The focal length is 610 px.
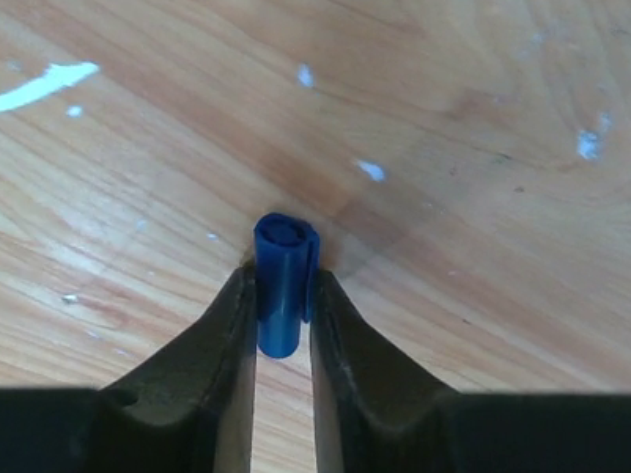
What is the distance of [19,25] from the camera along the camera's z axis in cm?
10.4

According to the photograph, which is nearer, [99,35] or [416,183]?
[99,35]

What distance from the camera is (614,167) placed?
0.416 feet

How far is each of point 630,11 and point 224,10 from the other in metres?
0.069

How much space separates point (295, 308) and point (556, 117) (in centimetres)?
7.0

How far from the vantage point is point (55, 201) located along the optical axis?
0.437ft

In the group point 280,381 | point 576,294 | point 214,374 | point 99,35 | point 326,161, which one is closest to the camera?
point 214,374

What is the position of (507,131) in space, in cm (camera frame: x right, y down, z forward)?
(3.8, -2.1, 12.1)

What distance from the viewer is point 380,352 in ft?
0.312

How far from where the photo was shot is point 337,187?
0.429 ft

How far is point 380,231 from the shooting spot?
5.52 inches

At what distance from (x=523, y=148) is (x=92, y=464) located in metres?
0.110

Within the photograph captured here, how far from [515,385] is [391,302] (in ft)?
0.181

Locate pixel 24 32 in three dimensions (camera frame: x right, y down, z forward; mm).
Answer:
(-52, -36, 105)

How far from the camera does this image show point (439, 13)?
0.103 metres

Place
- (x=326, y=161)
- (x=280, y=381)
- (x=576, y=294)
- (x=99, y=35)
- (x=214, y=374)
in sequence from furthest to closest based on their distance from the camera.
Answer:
(x=280, y=381)
(x=576, y=294)
(x=326, y=161)
(x=99, y=35)
(x=214, y=374)

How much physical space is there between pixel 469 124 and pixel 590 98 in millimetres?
22

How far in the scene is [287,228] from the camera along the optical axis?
134 mm

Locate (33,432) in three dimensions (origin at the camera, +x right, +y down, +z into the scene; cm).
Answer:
(-1.5, 1.0, 3.2)

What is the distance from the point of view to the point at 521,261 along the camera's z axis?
0.147 meters

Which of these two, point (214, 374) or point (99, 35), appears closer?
point (214, 374)

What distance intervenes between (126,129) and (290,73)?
0.035 m

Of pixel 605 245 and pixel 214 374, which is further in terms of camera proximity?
pixel 605 245
